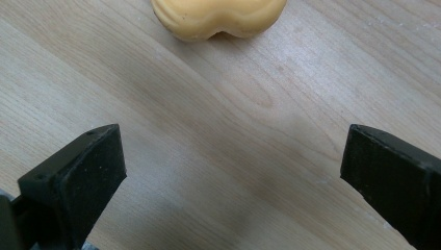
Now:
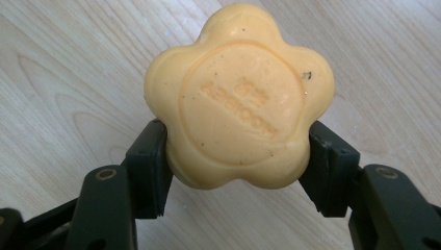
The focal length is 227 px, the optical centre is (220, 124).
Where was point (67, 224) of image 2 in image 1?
on the gripper
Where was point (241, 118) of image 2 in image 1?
out of view
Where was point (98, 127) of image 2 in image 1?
out of view
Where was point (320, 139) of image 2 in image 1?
on the gripper
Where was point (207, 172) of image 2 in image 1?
moved
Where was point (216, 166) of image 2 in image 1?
moved
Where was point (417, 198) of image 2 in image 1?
on the gripper
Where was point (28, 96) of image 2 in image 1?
out of view
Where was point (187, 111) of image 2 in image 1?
out of view
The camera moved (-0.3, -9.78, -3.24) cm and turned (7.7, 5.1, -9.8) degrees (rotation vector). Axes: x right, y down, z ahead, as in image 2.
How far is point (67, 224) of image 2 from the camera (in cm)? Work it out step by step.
In image 1: it moves with the camera, so can't triangulate
Depth ~ 6.1 cm
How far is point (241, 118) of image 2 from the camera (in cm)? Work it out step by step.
In image 1: out of view, so can't triangulate
Depth ~ 6.9 cm
